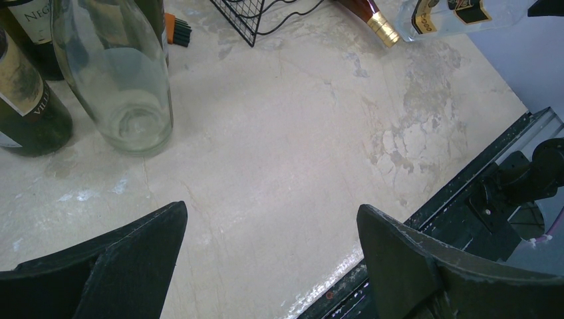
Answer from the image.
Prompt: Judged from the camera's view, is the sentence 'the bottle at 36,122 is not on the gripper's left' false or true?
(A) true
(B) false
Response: B

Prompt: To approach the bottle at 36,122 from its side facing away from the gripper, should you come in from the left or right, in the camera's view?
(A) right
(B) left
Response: B

